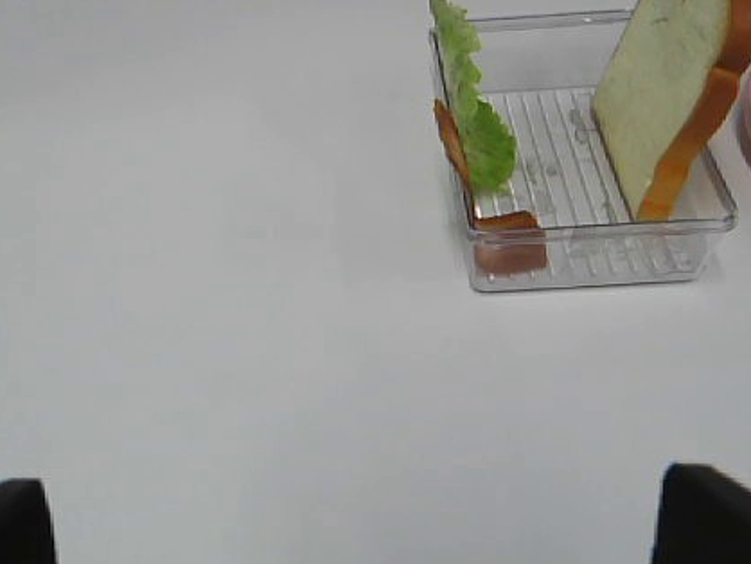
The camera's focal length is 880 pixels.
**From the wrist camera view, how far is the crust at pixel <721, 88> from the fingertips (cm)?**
About 38.6 centimetres straight-line.

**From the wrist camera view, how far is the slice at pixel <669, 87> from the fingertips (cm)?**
About 40.8 centimetres straight-line.

